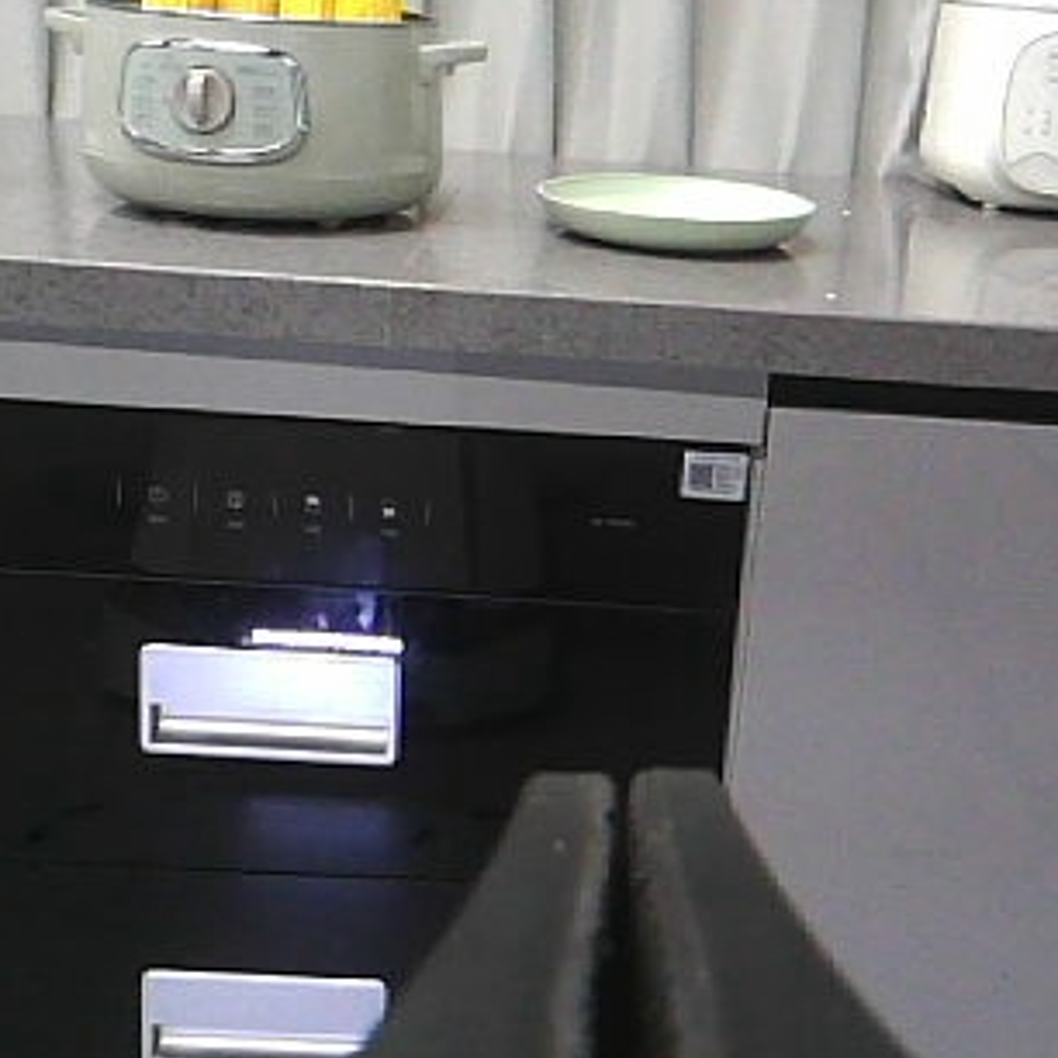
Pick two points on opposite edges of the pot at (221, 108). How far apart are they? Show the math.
Actual size: about 22.9 cm
Endpoints: (85, 99), (437, 124)
Apparent size = sqrt((437 - 85)^2 + (124 - 99)^2) = 353 px
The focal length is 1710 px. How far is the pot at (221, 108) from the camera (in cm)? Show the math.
Depth = focal length * actual size / apparent size = 1710 * 22.9 / 353 = 110.9 cm
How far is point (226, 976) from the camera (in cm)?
116.4
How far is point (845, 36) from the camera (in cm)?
157.4
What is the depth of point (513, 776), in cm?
111.8
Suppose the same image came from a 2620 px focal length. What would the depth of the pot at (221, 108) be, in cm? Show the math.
Depth = focal length * actual size / apparent size = 2620 * 22.9 / 353 = 170.0 cm
